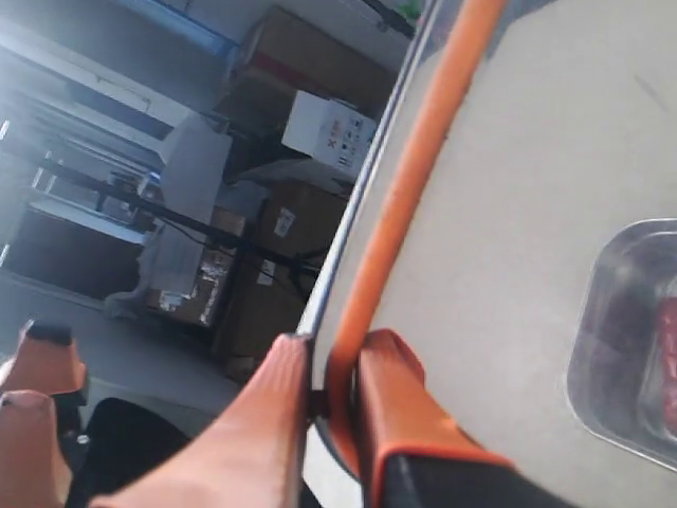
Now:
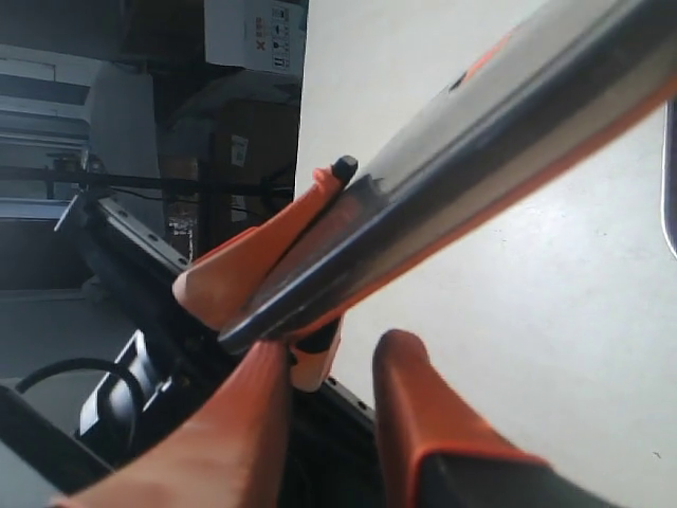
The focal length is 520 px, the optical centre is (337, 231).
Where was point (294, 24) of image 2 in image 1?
[365, 135]
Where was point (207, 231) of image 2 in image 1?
[232, 284]
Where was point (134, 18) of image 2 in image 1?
[235, 89]
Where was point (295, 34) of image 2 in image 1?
[364, 142]
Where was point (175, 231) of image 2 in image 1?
[204, 275]
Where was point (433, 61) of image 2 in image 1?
[459, 211]
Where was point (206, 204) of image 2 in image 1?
[239, 260]
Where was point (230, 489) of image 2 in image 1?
on the gripper
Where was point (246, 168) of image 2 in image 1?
[285, 240]
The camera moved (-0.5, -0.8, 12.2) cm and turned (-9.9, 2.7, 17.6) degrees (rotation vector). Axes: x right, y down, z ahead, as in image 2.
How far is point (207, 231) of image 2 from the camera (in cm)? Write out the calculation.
Match in image 1: (232, 284)
Lens distortion: small
With the camera's turn undone = (232, 284) rotated by (9.9, -2.7, -17.6) degrees = (215, 228)
Parallax in x = 215 − 207 = 8 px, too small to triangulate
Estimated depth ≈ 187.3 cm
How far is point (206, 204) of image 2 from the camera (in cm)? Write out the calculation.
Match in image 1: (239, 260)
Lens distortion: small
With the camera's turn undone = (239, 260) rotated by (9.9, -2.7, -17.6) degrees = (213, 204)
Parallax in x = 213 − 206 = 7 px, too small to triangulate
Estimated depth ≈ 186.2 cm
